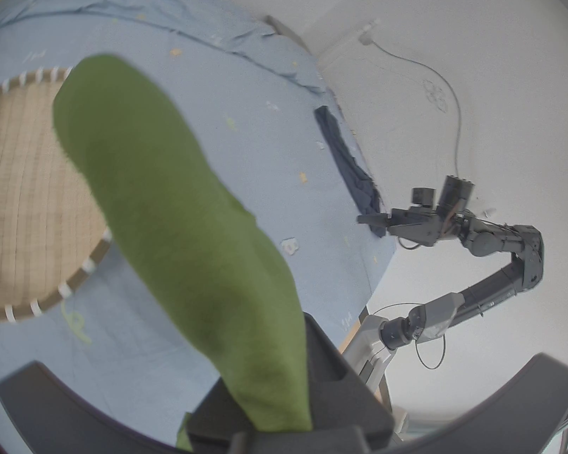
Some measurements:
closer one (the spot at pixel [380, 250], the spot at pixel [348, 241]): the spot at pixel [348, 241]
the spot at pixel [239, 126] vs the spot at pixel [425, 173] nearer: the spot at pixel [239, 126]
3D dist the spot at pixel [327, 224] to the spot at pixel [425, 173]: 78 centimetres
nearer item, the spot at pixel [165, 79] vs the spot at pixel [406, 281]: the spot at pixel [165, 79]
